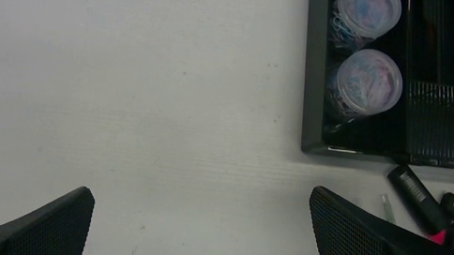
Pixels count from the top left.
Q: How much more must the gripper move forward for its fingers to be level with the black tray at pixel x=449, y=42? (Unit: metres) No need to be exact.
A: 0.27 m
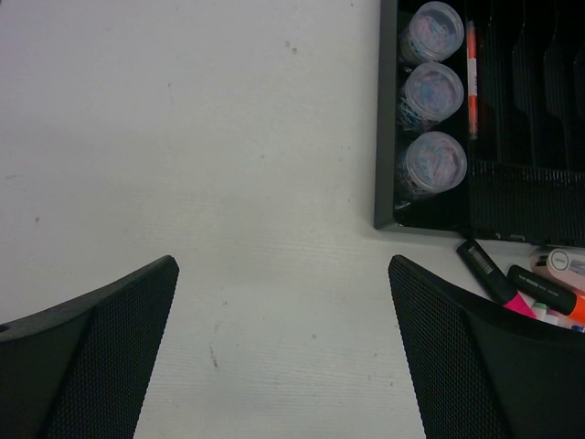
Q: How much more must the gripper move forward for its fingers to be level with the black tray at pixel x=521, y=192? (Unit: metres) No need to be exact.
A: 0.21 m
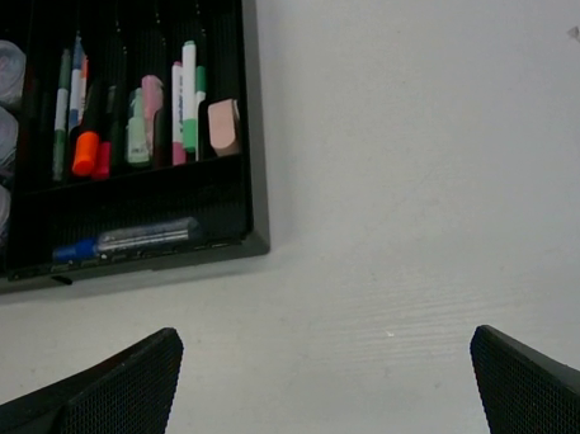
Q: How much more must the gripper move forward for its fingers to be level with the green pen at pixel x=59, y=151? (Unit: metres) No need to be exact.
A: 0.31 m
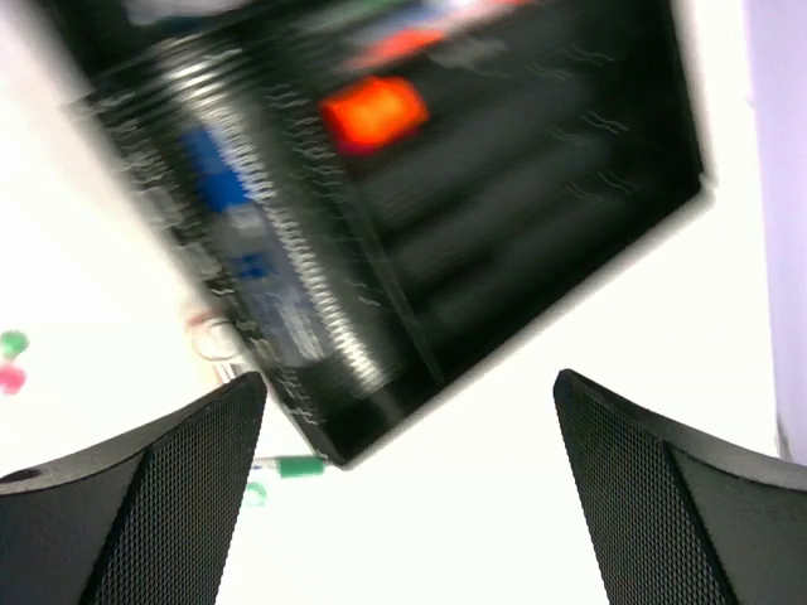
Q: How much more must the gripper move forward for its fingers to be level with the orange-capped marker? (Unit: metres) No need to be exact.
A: 0.16 m
